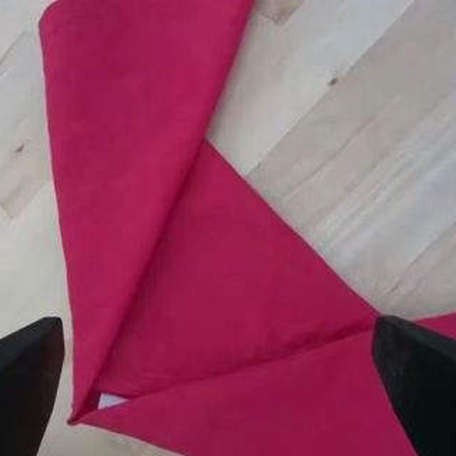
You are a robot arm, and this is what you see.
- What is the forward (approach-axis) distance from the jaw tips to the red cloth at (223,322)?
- Depth-wise, along the approach, the red cloth at (223,322) lies in front of the fingers by 127 mm.
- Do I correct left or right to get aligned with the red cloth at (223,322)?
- To grasp the red cloth at (223,322), the jaws have to slide right.
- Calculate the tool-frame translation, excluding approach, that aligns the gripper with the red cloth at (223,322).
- The alignment correction needed for the red cloth at (223,322) in the gripper frame is 12 mm to the right and 61 mm down.
